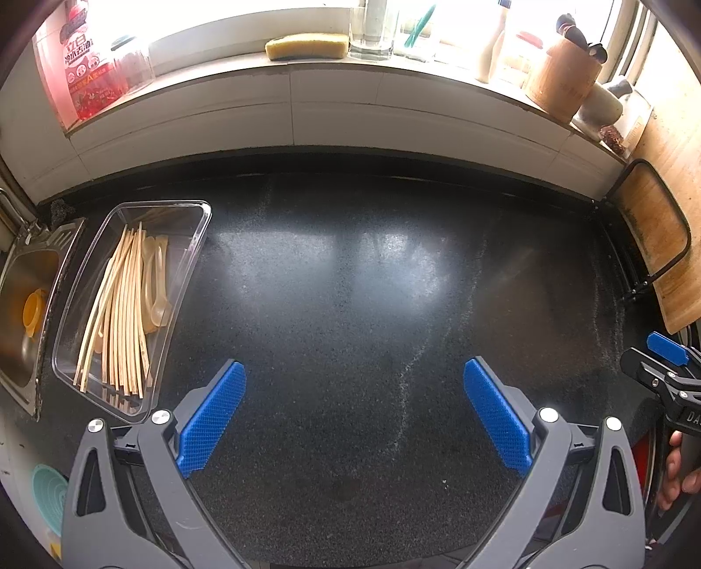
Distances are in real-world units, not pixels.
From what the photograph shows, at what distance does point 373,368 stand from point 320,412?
72mm

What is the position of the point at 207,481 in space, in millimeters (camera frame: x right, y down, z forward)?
(-153, 208, 200)

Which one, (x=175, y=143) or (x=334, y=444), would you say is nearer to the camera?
(x=334, y=444)

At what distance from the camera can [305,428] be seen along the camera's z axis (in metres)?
0.24

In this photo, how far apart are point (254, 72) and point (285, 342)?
1.084 ft

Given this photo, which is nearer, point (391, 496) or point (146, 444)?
point (146, 444)

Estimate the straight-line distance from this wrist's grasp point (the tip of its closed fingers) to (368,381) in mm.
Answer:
150

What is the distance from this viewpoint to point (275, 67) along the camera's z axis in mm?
236

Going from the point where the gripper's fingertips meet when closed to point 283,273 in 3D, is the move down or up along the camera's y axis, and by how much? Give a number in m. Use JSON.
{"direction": "up", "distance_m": 0.051}

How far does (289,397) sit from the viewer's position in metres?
0.25

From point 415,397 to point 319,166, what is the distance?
0.35m

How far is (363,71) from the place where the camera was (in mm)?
252

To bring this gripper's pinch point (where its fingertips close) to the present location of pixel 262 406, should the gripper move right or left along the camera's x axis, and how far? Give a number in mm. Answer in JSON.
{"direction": "left", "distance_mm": 91}

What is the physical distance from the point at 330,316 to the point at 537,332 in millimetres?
281

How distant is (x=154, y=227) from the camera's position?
1.037 feet

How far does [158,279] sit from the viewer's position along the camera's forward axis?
278 millimetres

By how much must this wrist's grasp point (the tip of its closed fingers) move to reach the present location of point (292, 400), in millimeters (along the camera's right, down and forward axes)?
(-59, 81, 121)

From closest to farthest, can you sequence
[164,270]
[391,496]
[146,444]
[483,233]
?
[146,444] < [391,496] < [164,270] < [483,233]

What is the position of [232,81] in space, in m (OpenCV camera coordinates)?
(-0.151, -0.261, 0.242)

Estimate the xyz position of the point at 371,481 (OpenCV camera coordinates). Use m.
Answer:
(0.020, 0.196, 0.218)

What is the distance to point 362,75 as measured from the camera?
0.26 metres

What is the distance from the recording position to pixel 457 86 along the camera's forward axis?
26.1 cm

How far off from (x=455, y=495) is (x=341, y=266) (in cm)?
30.3

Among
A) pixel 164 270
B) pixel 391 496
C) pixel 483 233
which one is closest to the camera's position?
pixel 391 496

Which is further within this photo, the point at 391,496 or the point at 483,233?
the point at 483,233

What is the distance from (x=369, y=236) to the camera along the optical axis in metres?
0.34

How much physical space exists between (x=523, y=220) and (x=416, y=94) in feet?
0.92
